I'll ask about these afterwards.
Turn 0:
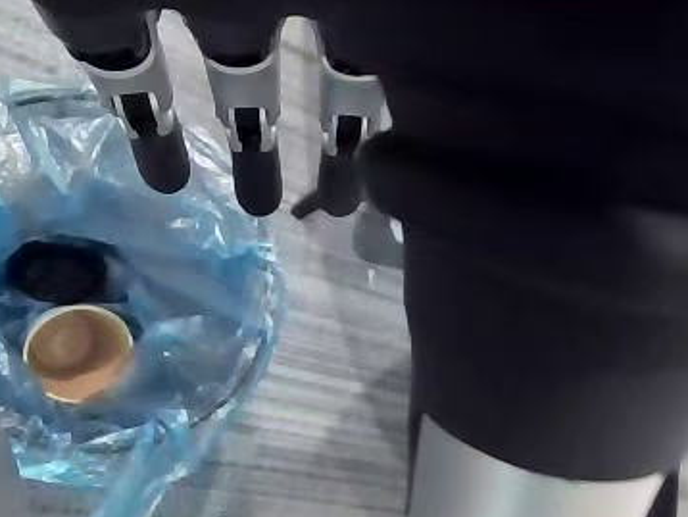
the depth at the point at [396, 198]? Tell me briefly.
5.8 cm or so.
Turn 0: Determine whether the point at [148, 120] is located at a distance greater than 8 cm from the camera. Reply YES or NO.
YES.
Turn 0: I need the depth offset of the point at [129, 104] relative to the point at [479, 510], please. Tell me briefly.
8.6 cm more distance.
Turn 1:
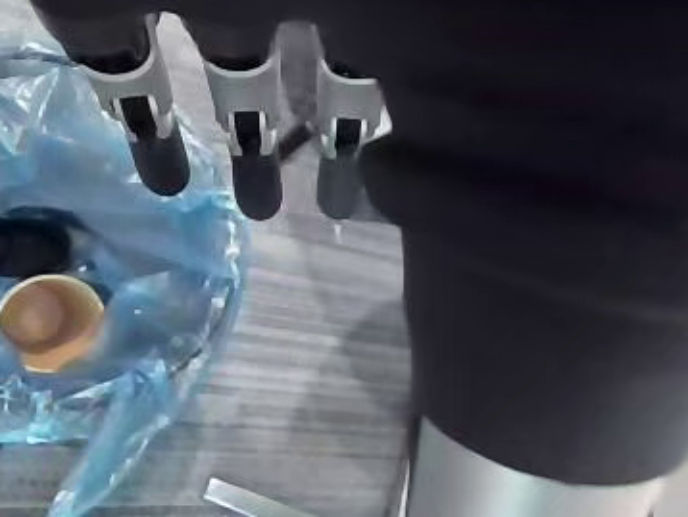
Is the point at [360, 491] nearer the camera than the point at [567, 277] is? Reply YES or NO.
NO.
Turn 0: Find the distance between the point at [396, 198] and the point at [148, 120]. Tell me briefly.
About 11.9 cm, straight-line.
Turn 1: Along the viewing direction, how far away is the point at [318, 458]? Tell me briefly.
Its depth is about 65.6 cm.
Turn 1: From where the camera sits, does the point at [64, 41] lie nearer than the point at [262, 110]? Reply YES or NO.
YES.
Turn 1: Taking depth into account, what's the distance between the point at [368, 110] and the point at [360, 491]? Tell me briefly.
Roughly 61.0 cm.
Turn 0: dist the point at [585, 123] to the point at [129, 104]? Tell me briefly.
Just about 13.0 cm.
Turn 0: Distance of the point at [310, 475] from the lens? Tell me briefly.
I'd say 63.4 cm.
